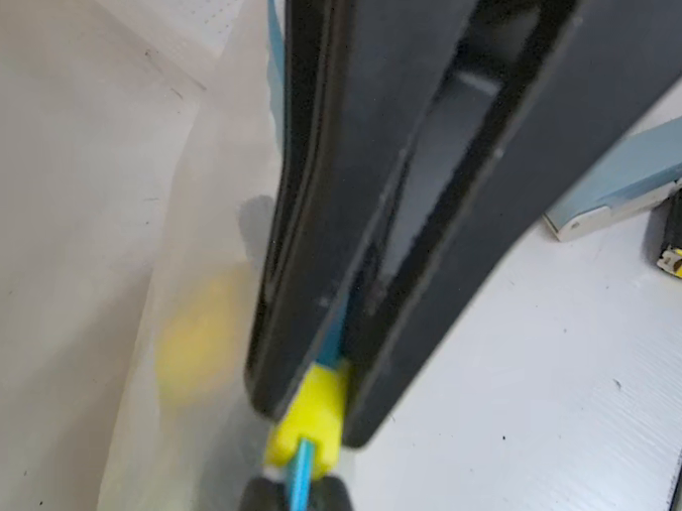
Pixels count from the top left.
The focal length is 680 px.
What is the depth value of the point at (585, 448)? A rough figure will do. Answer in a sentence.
I'd say 46 cm.

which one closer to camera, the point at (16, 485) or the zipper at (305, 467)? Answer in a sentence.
The zipper at (305, 467) is nearer.

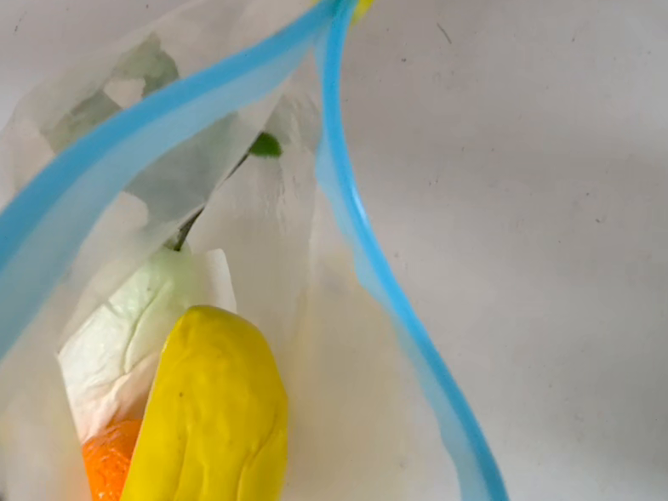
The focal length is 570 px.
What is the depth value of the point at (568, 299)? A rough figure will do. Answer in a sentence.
I'd say 21 cm.

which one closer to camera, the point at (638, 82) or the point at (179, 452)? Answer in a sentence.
The point at (179, 452) is nearer.

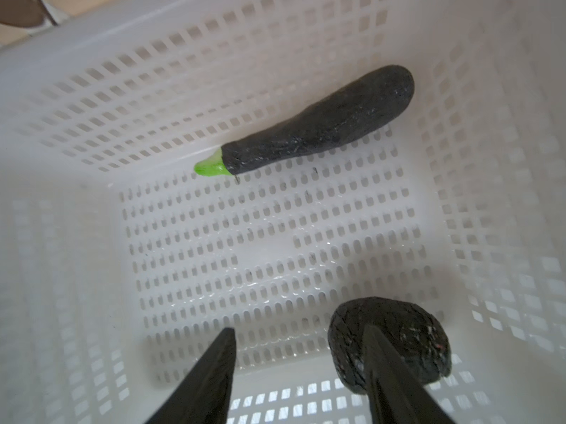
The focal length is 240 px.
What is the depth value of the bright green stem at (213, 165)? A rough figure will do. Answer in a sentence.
I'd say 18 cm.

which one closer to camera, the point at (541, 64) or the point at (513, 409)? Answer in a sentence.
The point at (541, 64) is nearer.

